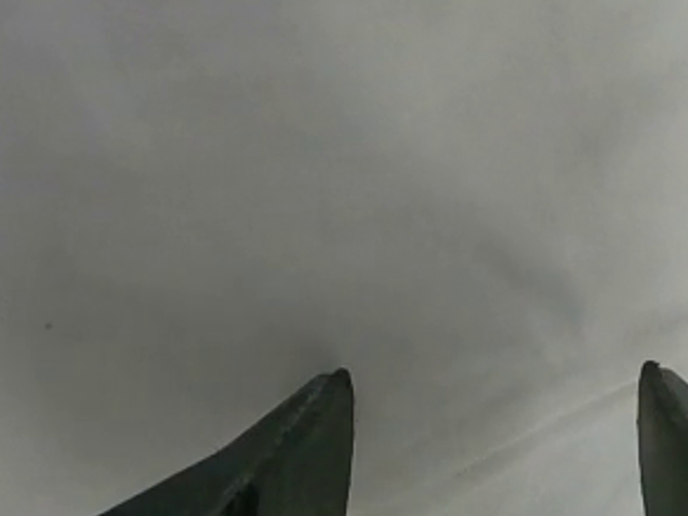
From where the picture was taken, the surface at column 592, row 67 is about 14.6 centimetres away.
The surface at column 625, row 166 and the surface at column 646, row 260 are 1.9 centimetres apart.
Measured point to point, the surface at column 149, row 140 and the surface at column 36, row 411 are 4.7 centimetres apart.
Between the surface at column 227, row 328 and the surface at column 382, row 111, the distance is 4.3 centimetres.
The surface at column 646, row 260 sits 16.0 centimetres from the camera.
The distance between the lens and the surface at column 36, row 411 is 15.3 centimetres.
